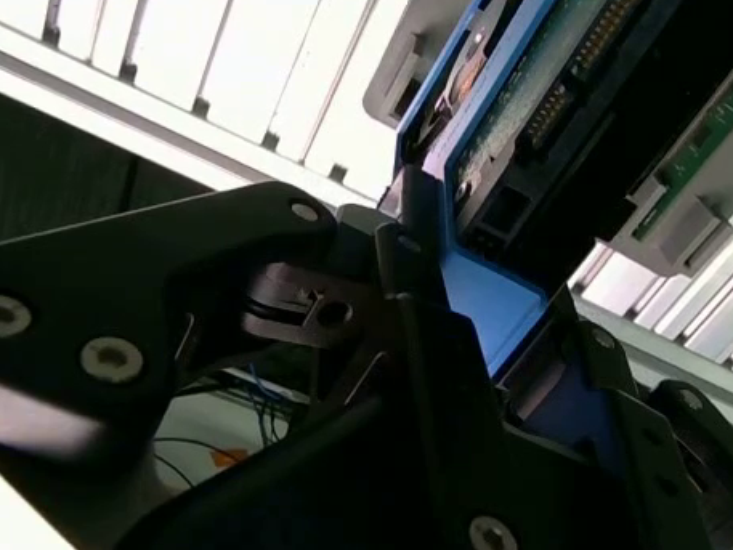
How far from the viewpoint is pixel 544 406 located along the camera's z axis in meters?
0.117

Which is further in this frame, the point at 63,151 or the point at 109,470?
the point at 63,151

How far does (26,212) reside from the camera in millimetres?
1365

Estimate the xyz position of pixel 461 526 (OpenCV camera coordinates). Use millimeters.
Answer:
(10, 26, 65)

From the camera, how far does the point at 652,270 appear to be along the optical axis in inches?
14.02

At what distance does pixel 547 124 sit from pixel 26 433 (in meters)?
0.094

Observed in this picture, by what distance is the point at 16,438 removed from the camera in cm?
6.8

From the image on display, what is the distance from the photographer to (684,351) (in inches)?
15.36

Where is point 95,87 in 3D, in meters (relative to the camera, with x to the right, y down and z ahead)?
(-0.142, -0.099, 0.347)

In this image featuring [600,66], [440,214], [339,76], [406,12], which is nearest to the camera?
[600,66]

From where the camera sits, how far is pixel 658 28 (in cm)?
10.2

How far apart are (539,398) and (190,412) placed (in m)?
1.390

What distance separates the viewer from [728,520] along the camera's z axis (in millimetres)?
94

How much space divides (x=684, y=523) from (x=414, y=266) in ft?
0.185

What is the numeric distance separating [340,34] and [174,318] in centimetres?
26.5

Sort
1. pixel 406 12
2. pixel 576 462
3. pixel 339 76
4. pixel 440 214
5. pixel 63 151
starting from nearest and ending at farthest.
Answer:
pixel 576 462, pixel 440 214, pixel 406 12, pixel 339 76, pixel 63 151

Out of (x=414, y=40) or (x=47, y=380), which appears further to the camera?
(x=414, y=40)

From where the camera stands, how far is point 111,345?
0.072 metres

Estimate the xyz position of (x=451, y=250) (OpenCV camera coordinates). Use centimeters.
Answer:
(1.7, -0.5, 12.5)

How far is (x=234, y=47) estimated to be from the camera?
12.90 inches

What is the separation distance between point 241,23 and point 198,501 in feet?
0.983

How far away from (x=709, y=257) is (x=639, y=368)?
10.3 centimetres

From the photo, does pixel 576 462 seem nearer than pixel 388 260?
Yes
